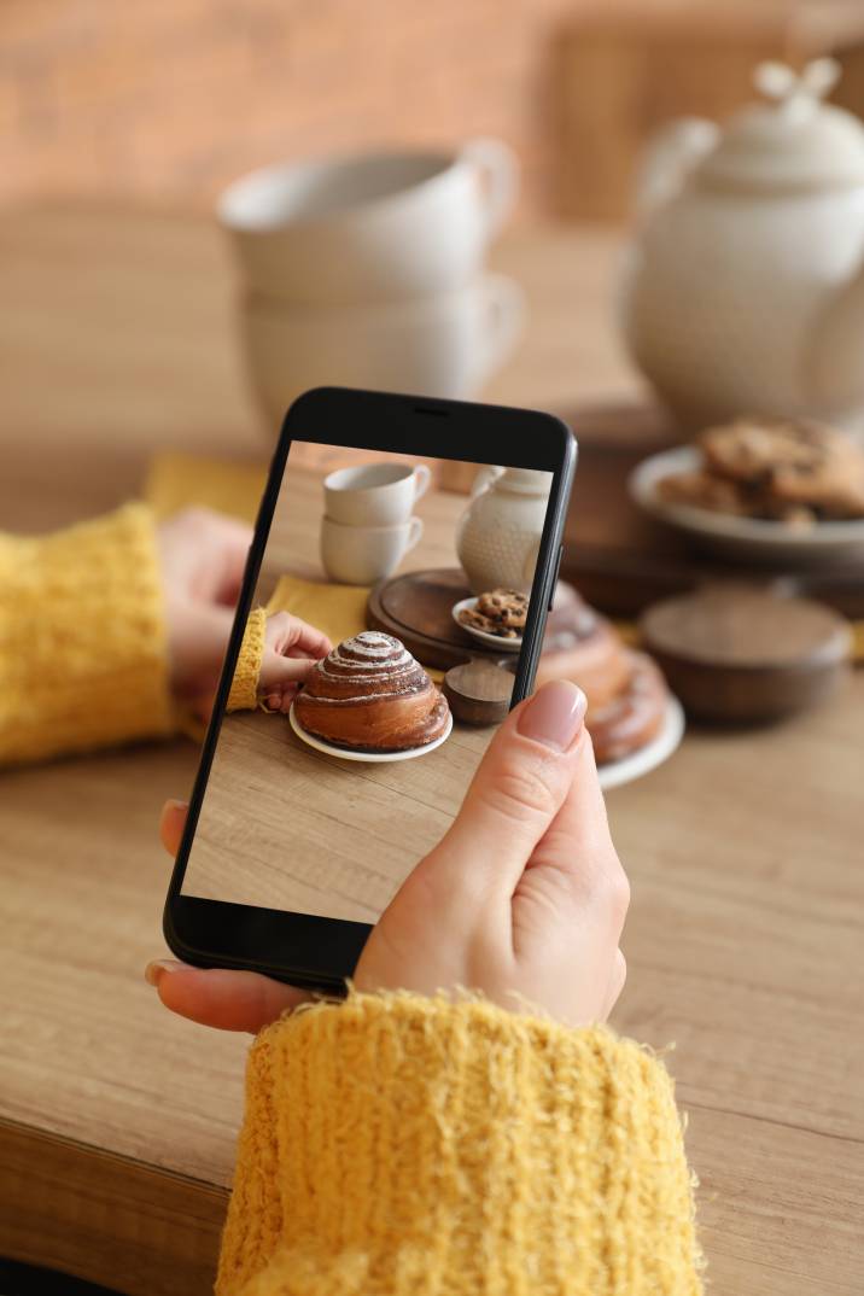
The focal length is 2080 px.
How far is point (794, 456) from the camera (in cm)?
75.1
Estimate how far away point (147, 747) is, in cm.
68.8
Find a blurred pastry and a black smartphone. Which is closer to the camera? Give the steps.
Blurred pastry: at (603, 677), depth ≈ 65.4 cm
Black smartphone: at (383, 672), depth ≈ 52.1 cm
Comparison: 52.1 < 65.4
Closer: black smartphone
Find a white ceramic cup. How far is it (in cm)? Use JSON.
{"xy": [369, 222], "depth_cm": 80.6}
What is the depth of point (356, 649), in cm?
52.2
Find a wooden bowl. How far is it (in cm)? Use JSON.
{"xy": [746, 652], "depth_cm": 67.9}
